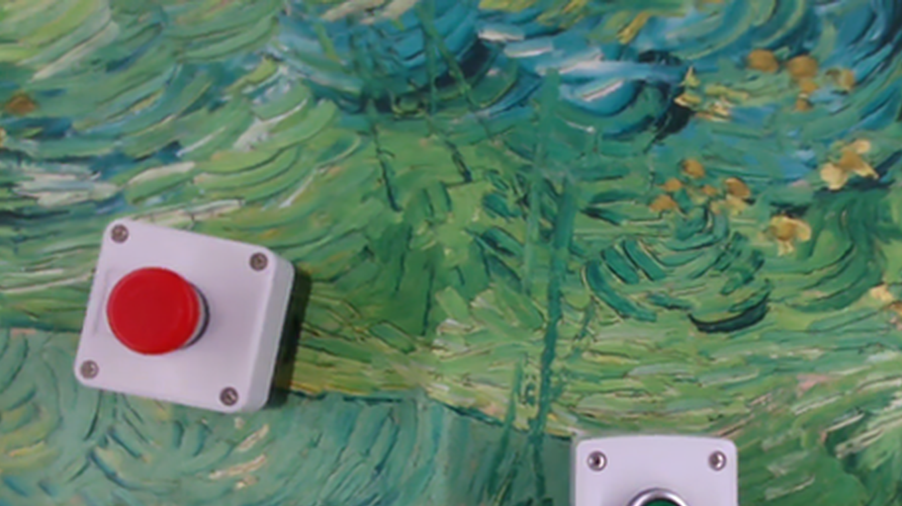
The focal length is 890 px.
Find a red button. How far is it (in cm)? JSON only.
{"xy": [155, 309], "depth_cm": 35.6}
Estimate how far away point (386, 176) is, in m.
0.45
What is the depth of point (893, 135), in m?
0.47
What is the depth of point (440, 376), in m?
0.45
